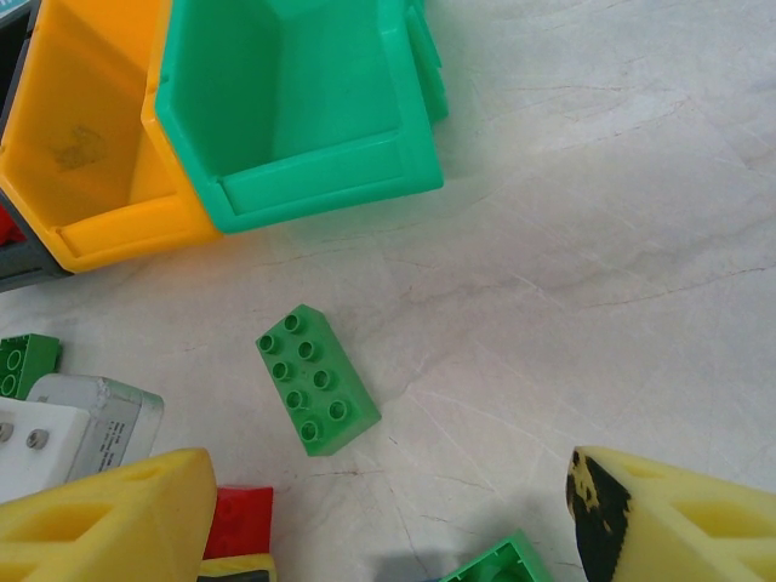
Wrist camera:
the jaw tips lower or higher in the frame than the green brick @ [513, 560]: higher
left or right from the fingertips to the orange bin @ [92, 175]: left
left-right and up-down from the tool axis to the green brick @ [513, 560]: right by 4.3 centimetres; down by 8.2 centimetres
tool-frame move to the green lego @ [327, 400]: left by 2.6 centimetres; down by 6.2 centimetres; forward by 9.8 centimetres
